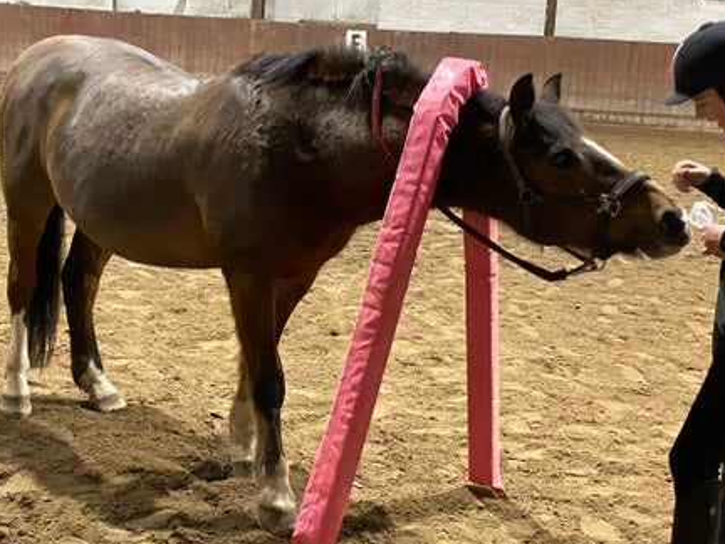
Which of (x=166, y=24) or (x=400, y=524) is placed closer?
(x=400, y=524)

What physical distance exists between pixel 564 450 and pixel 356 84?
1755 millimetres

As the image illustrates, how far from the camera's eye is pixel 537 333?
18.4ft

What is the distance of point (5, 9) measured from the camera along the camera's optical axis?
16612mm

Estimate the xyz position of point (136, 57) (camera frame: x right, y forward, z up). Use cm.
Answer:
(-96, 427, 91)

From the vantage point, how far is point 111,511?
132 inches

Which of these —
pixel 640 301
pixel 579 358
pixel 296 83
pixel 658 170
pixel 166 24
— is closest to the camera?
pixel 296 83

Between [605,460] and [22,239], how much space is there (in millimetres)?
2542

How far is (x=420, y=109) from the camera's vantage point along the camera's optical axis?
2821mm

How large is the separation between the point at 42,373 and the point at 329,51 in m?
2.25

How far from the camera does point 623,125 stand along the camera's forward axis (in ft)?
52.2

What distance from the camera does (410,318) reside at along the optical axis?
19.0 feet

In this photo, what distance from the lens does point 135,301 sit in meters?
5.80

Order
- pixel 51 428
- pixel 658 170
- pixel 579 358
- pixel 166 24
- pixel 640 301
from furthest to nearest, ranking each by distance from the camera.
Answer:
pixel 166 24 → pixel 658 170 → pixel 640 301 → pixel 579 358 → pixel 51 428

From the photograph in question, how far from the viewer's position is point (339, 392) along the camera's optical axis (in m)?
2.83

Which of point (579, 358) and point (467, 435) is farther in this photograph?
point (579, 358)

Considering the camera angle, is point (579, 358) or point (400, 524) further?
point (579, 358)

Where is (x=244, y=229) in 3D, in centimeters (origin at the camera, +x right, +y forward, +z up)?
(-38, 326, 14)

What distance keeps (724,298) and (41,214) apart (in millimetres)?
2786

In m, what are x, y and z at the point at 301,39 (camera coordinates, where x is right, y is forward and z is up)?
(-0.99, 16.22, 3.75)

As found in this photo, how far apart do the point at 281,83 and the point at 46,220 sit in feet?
4.91

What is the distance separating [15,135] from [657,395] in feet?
10.1

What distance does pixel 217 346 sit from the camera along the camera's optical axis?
5.10m
